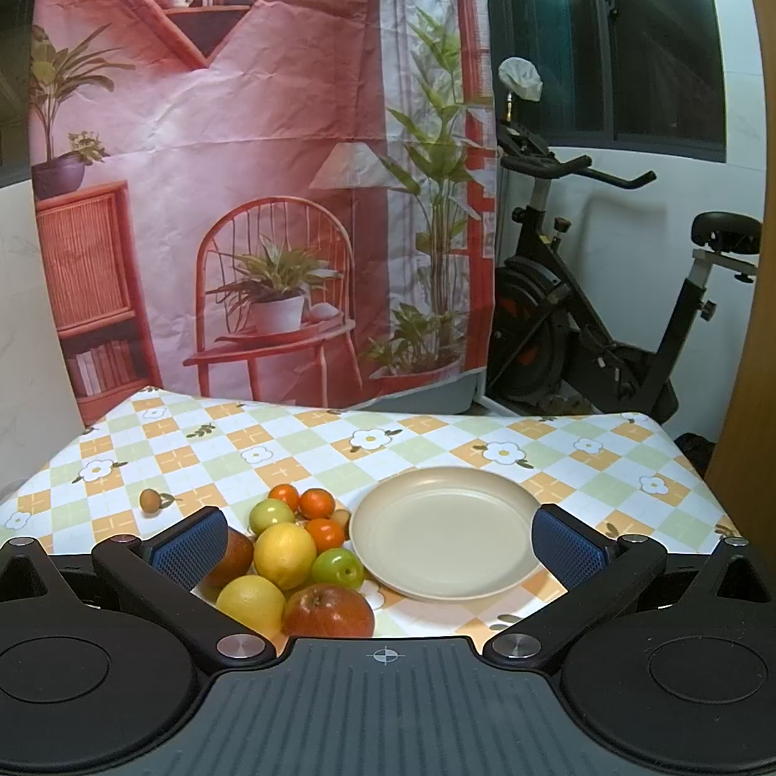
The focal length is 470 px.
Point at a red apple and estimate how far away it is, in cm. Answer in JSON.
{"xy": [323, 610], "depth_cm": 31.2}
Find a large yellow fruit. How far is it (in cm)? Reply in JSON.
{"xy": [284, 551], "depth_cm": 38.5}
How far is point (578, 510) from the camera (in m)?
0.48
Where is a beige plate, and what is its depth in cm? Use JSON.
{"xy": [438, 534], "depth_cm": 45.7}
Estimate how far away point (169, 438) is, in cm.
65.0
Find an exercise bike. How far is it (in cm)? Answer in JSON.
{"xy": [549, 335], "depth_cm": 142.3}
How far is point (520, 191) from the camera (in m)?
1.42
